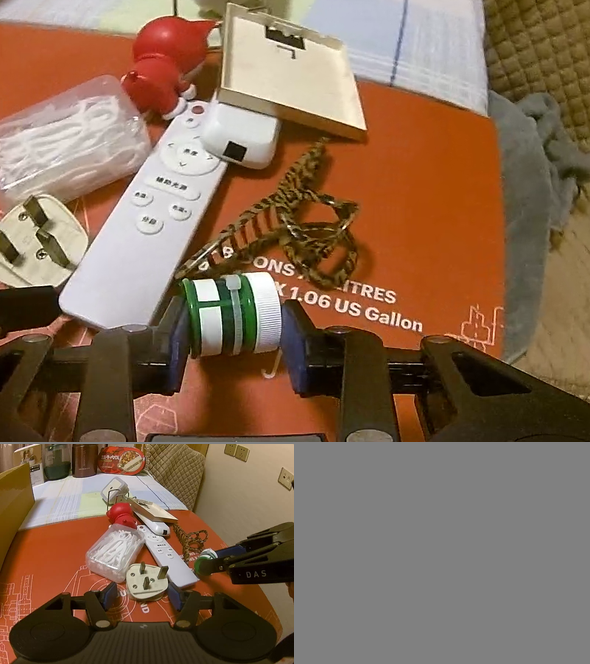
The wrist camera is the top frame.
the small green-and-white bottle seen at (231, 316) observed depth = 14 cm
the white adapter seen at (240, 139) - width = 4 cm
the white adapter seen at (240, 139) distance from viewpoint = 23 cm
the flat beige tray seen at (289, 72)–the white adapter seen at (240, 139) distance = 7 cm
